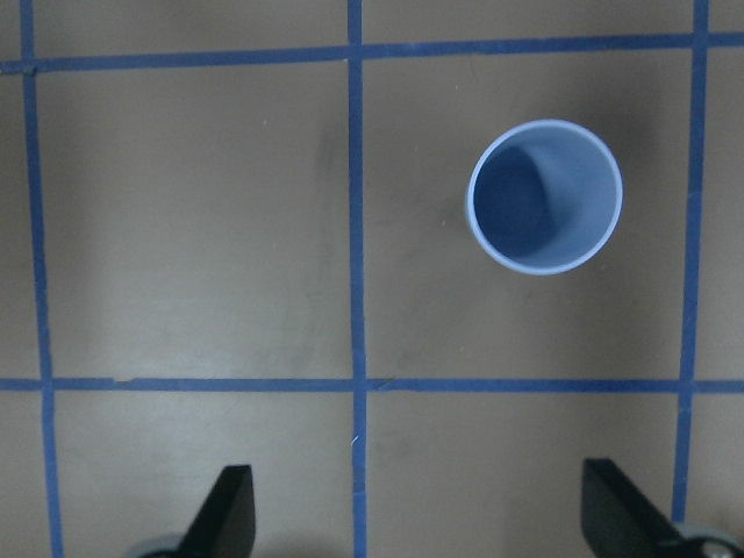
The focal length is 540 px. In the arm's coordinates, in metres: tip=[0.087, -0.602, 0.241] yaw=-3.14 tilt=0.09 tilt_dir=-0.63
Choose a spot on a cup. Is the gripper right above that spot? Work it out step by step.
Cup: at (543, 202)
Spot straight below the gripper: (414, 344)
Error right in the picture ≈ 0.091 m
Error up in the picture ≈ 0.101 m
Picture right, in the arm's axes = (cos(yaw), sin(yaw)) = (cos(-3.14), sin(-3.14)) = (-1.000, -0.002)
Picture up, in the arm's axes = (-sin(yaw), cos(yaw)) = (0.002, -1.000)
Move = error right * picture right + error up * picture up = 0.091 * (-1.000, -0.002) + 0.101 * (0.002, -1.000) = (-0.091, -0.101) m
Target = tip + move = (0.087, -0.602) + (-0.091, -0.101) = (-0.004, -0.703) m
Distance to move = sqrt((-0.091)^2 + (-0.101)^2) = 0.136 m
Lined up (within 0.02 m)? 0.136 >= 0.02, so no
